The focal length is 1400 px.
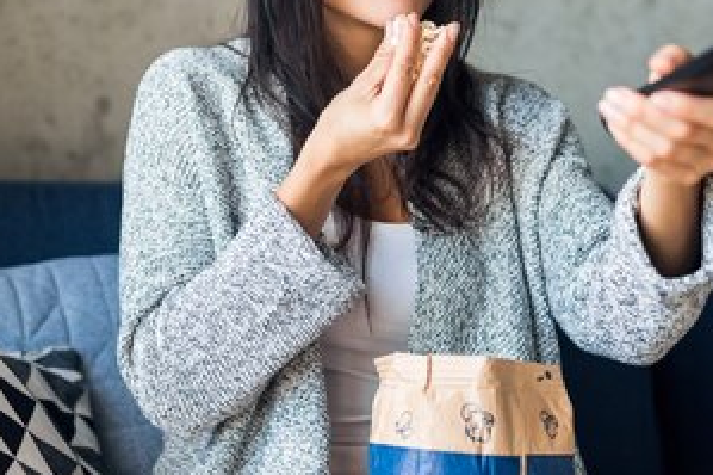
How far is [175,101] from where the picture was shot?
1462mm

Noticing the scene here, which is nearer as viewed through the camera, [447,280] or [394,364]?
[394,364]

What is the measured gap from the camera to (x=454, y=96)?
5.25ft

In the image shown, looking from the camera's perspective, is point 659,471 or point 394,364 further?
point 659,471

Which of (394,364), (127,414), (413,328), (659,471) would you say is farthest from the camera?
(659,471)

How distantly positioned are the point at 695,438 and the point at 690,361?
11cm

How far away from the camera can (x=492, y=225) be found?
1.51 meters

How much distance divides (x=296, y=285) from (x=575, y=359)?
85 centimetres

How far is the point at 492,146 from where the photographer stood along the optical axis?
1.57 meters

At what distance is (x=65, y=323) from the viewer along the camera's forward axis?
5.78ft

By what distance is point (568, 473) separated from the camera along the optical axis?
116cm

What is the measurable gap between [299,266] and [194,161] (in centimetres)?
24

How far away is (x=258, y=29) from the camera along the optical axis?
5.11 ft

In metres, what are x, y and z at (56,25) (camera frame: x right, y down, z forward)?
(-0.48, -0.34, 2.21)

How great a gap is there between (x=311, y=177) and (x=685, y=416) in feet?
3.39

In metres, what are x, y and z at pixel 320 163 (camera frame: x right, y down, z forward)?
(-0.03, -0.07, 1.24)

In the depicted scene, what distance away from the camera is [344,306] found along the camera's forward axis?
50.0 inches

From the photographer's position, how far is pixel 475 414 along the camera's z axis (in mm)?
1111

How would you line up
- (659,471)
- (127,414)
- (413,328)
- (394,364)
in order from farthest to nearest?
(659,471) > (127,414) > (413,328) > (394,364)

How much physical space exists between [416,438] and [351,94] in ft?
1.04

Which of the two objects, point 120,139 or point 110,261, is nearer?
point 110,261

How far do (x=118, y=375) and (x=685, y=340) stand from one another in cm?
87

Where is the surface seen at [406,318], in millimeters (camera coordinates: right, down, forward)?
(52, 85, 1488)
